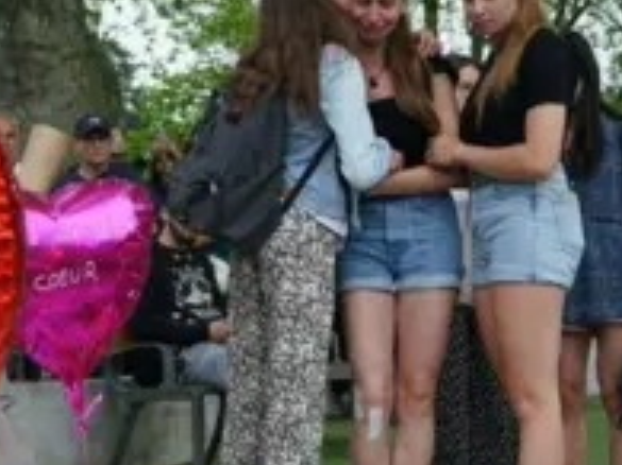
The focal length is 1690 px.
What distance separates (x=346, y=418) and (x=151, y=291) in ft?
8.07

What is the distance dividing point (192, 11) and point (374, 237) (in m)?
29.4

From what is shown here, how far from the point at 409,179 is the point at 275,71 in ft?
1.61

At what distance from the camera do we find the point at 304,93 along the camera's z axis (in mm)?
4662

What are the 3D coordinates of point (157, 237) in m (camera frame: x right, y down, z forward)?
(-0.65, 0.02, 7.17)

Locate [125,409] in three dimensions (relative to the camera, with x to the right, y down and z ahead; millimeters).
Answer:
(-807, 772, 7343)

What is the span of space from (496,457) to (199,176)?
5.76 ft

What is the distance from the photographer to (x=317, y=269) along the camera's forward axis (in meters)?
4.76

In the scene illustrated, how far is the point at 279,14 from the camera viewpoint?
15.5ft

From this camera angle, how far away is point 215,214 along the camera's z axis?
467cm

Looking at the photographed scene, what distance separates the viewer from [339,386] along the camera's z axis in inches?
343

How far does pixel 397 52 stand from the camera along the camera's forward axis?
198 inches

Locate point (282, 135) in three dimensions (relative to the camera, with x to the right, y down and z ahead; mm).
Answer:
(-80, -268, 4702)

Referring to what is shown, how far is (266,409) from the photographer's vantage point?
15.8ft

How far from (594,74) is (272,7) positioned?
1.07 metres

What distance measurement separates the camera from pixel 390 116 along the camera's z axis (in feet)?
16.3

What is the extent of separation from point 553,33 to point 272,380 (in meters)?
1.24

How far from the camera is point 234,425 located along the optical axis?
4908mm
